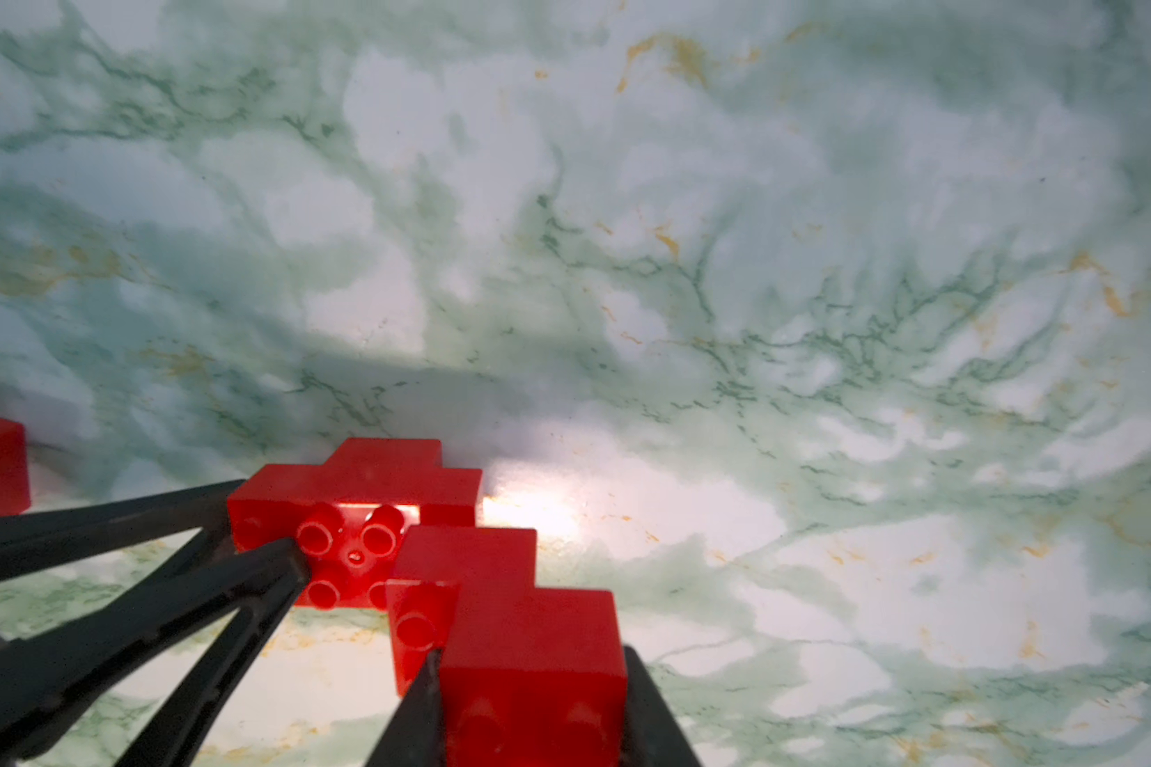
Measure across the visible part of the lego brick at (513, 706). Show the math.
True span ≈ 3.0 cm
Edges: (444, 706), (623, 707)
Span in the image = √((623 - 444)² + (707 - 706)²) = 179 px
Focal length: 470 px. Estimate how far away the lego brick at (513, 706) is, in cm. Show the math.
Distance from the camera = focal length × true span / span in the image = 470 × 3.0 / 179 = 7.9 cm
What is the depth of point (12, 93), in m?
0.12
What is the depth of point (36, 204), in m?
0.13
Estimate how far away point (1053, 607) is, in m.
0.17
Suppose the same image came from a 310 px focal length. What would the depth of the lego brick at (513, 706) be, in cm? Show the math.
Distance from the camera = focal length × true span / span in the image = 310 × 3.0 / 179 = 5.2 cm
